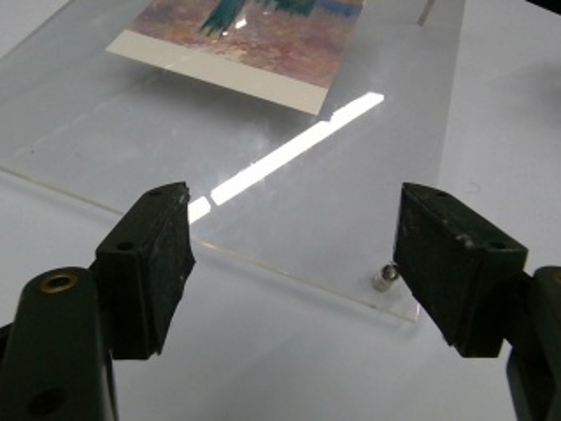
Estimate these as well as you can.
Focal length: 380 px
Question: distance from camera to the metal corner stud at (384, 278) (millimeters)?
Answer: Looks like 168 mm.

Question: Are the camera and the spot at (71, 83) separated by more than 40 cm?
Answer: Nope

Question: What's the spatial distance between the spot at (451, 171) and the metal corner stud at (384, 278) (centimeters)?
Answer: Roughly 10.1 cm in a straight line.

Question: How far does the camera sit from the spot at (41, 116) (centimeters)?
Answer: 21.0 cm or so.

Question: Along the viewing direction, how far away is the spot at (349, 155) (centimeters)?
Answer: Looks like 22.7 cm.

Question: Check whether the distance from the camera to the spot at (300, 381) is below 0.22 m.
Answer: Yep

